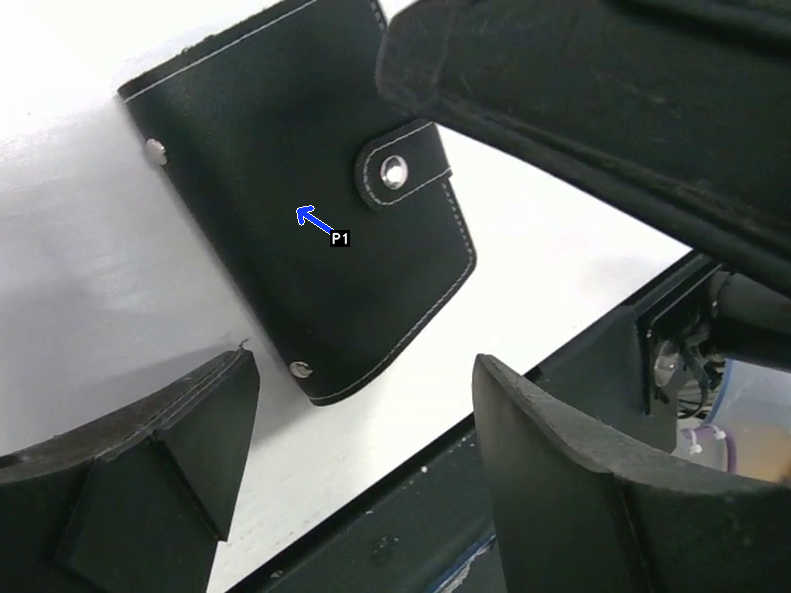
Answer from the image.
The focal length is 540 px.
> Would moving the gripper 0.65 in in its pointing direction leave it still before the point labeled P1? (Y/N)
Y
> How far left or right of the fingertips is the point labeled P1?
left: 0.7 in
